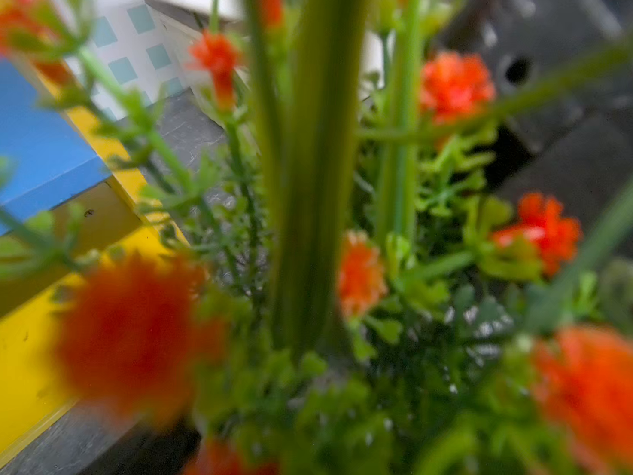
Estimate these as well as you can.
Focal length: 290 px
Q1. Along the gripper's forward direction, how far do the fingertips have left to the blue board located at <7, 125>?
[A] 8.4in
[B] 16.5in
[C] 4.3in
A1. C

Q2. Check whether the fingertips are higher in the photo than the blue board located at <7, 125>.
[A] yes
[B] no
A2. B

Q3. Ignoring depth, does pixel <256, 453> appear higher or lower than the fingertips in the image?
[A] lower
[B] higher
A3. A

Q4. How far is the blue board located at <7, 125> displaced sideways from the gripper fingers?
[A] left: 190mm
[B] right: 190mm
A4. A

